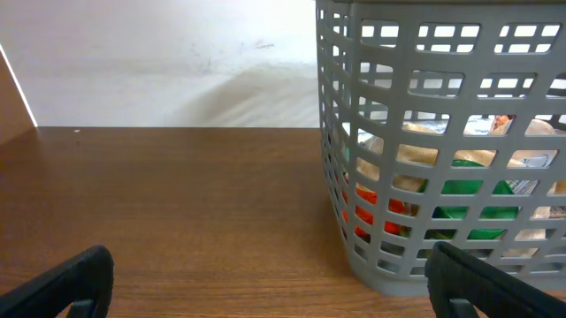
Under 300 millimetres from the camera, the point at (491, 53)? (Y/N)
Y
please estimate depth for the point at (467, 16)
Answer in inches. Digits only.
5.5
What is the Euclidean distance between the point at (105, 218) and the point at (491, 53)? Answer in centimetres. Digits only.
42.8
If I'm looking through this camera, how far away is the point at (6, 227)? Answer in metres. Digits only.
0.358
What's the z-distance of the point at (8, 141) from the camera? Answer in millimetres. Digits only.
575
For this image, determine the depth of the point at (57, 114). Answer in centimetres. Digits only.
64.0
